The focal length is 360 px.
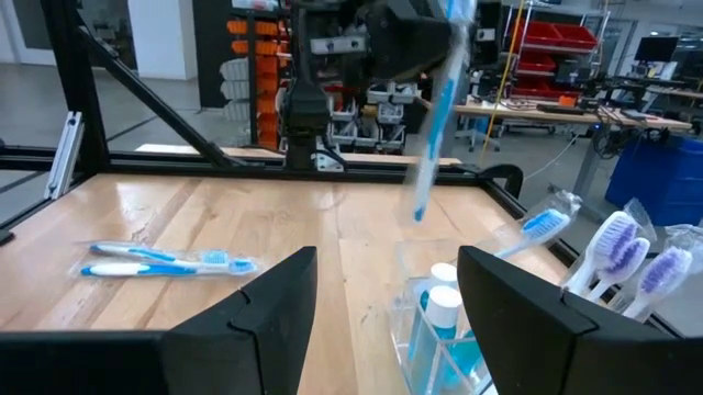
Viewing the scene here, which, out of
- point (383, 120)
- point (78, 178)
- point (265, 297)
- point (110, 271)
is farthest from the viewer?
point (383, 120)

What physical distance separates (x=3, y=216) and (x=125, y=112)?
4000 mm

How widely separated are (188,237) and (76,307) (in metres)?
0.147

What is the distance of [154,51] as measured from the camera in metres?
4.717

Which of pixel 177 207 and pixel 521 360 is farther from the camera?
pixel 177 207

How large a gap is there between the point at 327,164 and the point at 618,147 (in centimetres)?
288.1

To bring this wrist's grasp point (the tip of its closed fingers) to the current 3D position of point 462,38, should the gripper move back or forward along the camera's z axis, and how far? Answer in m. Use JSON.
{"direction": "forward", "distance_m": 0.133}

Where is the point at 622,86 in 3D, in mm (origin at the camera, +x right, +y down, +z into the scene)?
(2486, -1039, 3235)

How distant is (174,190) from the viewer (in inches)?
23.01

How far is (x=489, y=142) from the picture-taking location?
3.713 meters

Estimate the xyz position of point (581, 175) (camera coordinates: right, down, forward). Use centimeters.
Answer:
(180.3, -18.7, 277.1)

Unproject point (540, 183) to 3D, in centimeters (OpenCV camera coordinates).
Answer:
(163.4, -13.0, 306.2)

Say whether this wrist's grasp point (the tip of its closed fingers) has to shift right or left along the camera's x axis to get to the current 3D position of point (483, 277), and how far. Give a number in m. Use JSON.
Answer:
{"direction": "right", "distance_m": 0.021}

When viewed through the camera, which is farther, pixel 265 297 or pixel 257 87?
pixel 257 87

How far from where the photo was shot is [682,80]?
3655mm

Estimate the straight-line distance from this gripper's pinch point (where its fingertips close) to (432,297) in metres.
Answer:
0.171

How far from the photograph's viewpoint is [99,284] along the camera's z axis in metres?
0.367

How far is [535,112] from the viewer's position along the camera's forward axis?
2.250 meters

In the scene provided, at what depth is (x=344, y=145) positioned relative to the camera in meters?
2.247

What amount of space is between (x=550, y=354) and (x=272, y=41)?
2.564 m

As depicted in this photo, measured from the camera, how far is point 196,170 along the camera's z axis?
0.640 m

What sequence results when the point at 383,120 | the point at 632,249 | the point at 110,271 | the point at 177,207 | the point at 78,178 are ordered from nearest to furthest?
the point at 632,249
the point at 110,271
the point at 177,207
the point at 78,178
the point at 383,120

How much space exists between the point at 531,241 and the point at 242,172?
1.697 feet

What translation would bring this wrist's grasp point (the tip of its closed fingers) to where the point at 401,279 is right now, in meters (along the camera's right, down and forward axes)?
(0.047, 0.077, 0.310)

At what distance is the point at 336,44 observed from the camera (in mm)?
284

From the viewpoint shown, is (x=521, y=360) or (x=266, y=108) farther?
(x=266, y=108)

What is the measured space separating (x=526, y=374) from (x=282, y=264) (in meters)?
0.059
